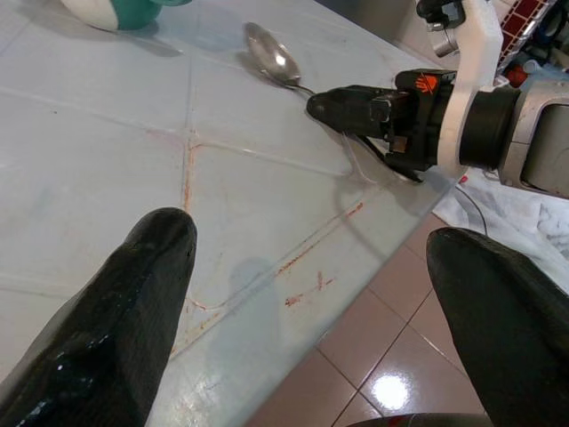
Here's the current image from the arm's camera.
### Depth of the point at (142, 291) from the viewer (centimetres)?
about 6.5cm

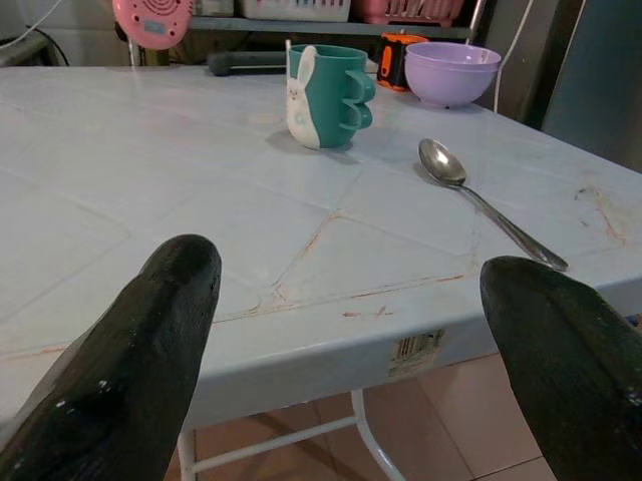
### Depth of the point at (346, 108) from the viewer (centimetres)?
about 39.0cm

